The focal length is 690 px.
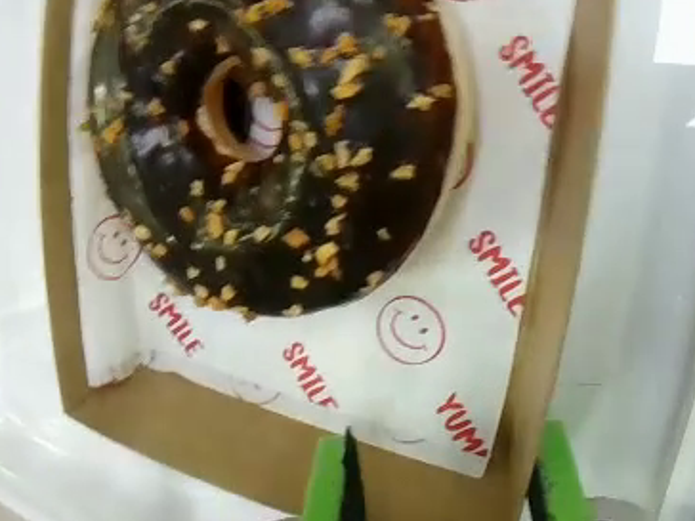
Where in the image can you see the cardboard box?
[314, 460]

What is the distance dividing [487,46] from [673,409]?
9.0 centimetres

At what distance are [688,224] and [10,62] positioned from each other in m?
0.204

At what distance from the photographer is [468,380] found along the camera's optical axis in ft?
0.536

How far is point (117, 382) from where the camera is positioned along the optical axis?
196 millimetres

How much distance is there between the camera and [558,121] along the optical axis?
138 mm

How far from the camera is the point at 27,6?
196mm

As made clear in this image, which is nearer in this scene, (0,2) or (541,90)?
(541,90)

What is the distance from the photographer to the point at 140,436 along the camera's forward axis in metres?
0.181

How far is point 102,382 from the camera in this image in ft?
0.632

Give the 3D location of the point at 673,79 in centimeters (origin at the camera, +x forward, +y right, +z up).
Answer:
(12.4, 6.4, 3.7)

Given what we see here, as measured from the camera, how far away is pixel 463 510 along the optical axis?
0.156 metres

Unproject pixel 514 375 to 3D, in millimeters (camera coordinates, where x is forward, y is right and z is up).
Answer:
(152, 38, -26)

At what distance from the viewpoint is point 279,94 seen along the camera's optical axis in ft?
0.408

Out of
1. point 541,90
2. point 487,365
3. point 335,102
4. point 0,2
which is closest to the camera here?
point 335,102

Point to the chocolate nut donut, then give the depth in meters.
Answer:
(272, 96), 0.127 meters

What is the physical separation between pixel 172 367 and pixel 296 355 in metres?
0.042

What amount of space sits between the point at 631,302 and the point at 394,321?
0.188ft

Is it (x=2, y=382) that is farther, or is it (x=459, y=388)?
(x=2, y=382)
